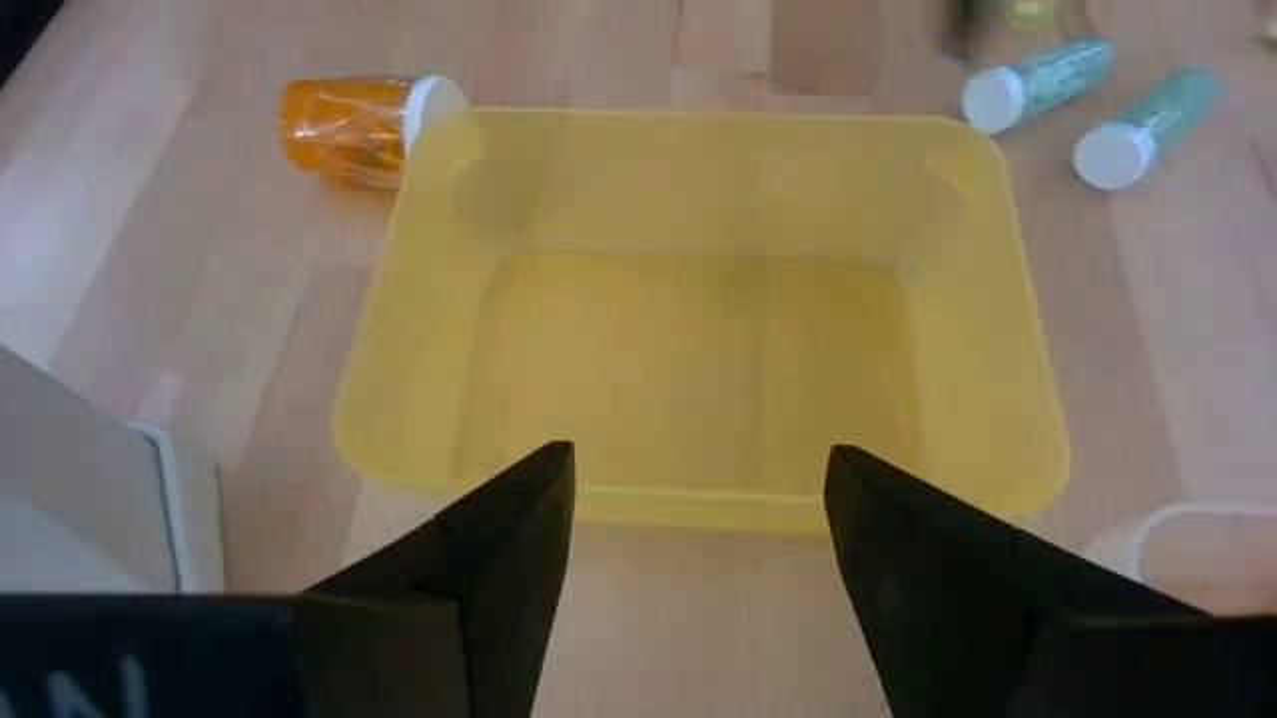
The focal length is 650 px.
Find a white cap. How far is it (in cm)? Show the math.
Location: (1114, 152)
Endpoints: (1091, 132), (1138, 178)
Size in the image = sqrt((1138 - 1091)**2 + (178 - 132)**2) = 66 px
Real size ~ 2.6 cm
Depth = focal length * real size / size in the image = 650 * 2.6 / 66 = 25.6 cm
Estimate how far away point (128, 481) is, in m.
0.188
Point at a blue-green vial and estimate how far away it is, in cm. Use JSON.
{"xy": [1018, 90], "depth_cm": 26.7}
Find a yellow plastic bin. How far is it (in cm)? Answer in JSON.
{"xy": [703, 292], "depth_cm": 25.8}
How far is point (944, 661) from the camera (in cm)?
7.0
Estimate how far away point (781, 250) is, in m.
0.261
